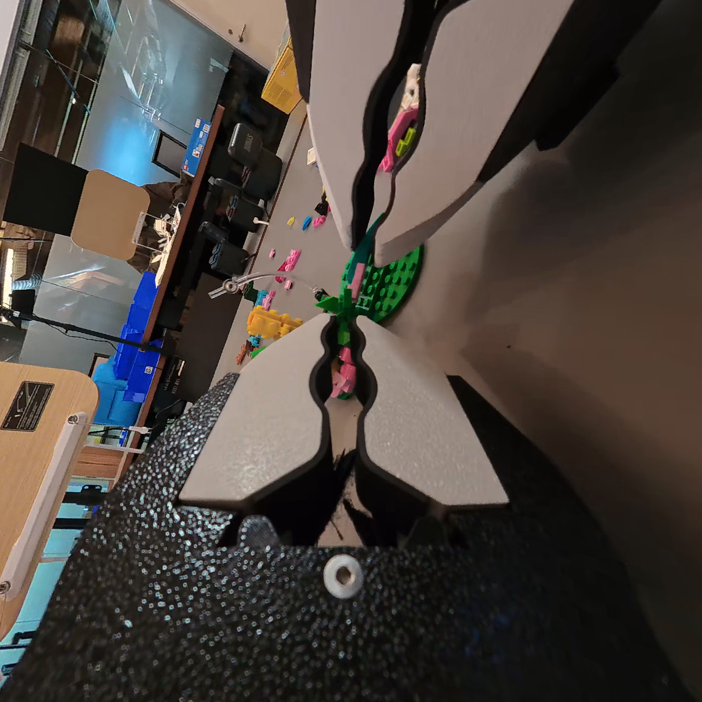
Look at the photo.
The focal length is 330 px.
[request] Estimate how far from the lens the spot at pixel <385, 318> is. I need it in centimeters.
[reply] From the viewpoint of this photo, the spot at pixel <385, 318> is 18.5 centimetres away.
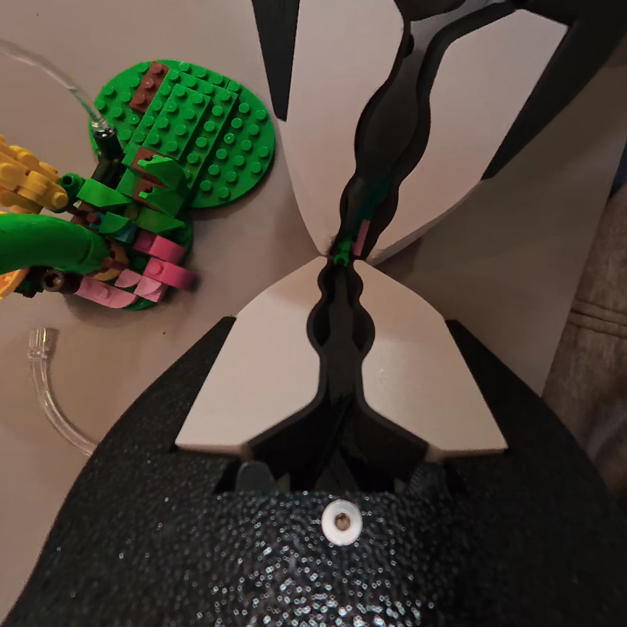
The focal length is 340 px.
[request] Estimate how far from the lens the spot at pixel <529, 310> is. I need it in centimeters.
[reply] From the viewpoint of this photo, the spot at pixel <529, 310> is 14.3 centimetres away.
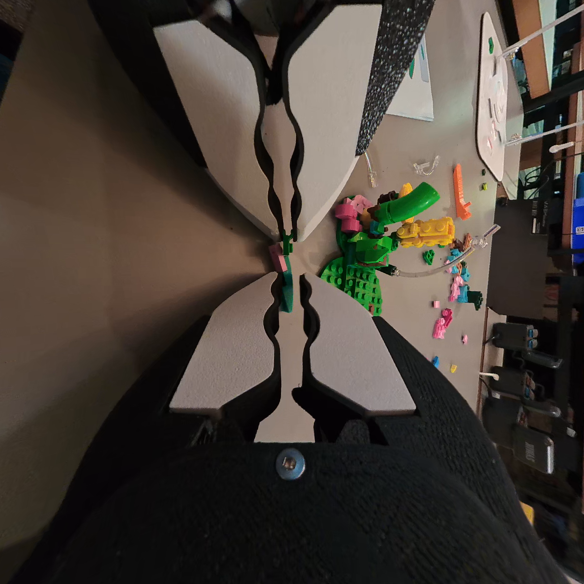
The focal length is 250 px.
[request] Estimate how far from the lens the bright metal screw at <290, 465> is. I need it in centimeters.
[reply] From the viewpoint of this photo, the bright metal screw at <290, 465> is 5.3 centimetres away.
